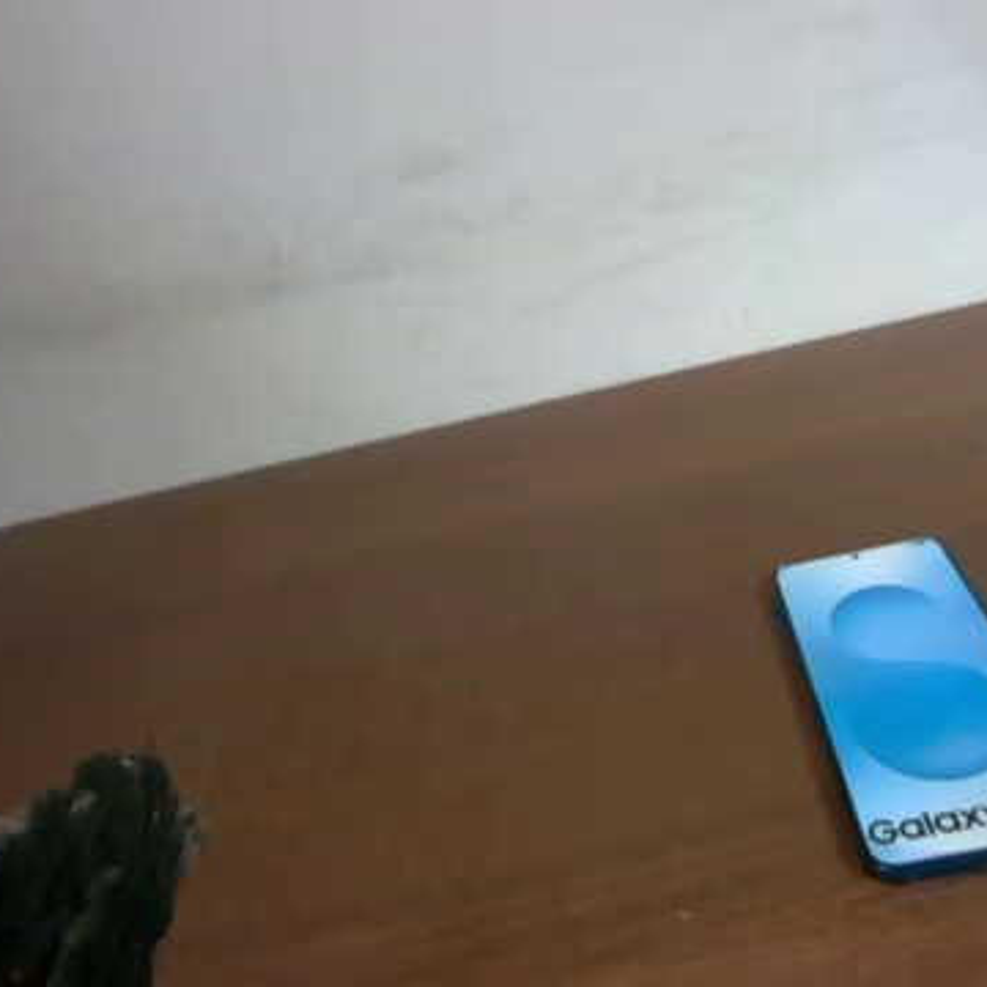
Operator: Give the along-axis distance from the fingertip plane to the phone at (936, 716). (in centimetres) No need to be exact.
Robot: 17 centimetres ahead.
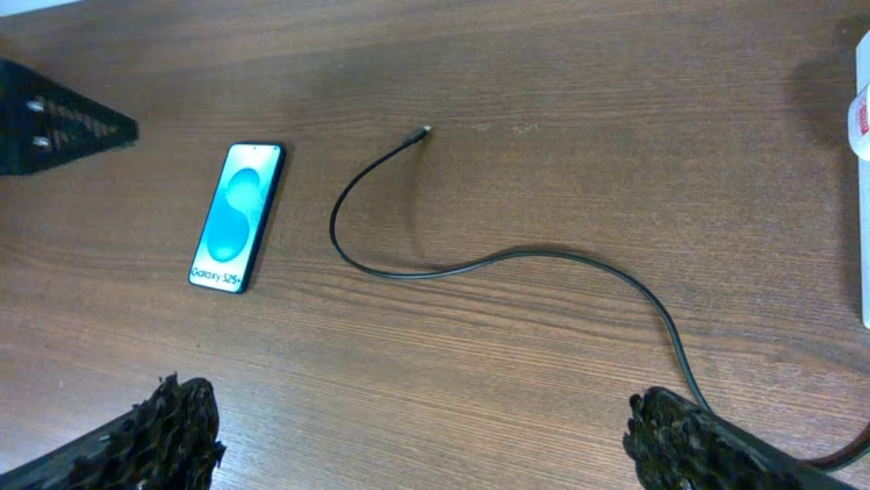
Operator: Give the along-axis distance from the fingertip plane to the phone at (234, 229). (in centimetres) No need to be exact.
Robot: 34 centimetres ahead.
